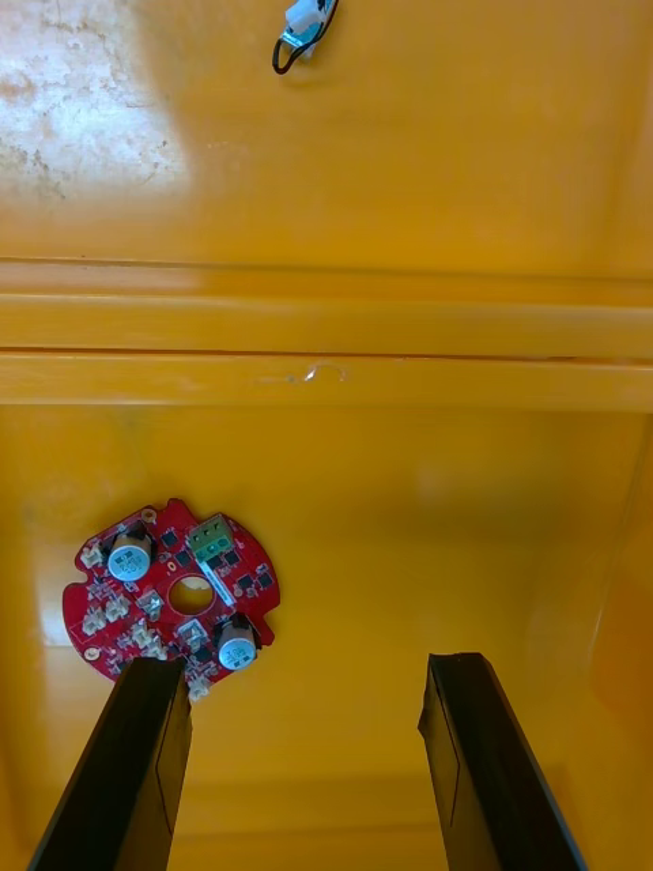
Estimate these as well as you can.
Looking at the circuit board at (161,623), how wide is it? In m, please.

0.091 metres

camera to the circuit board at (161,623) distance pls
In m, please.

0.235 metres

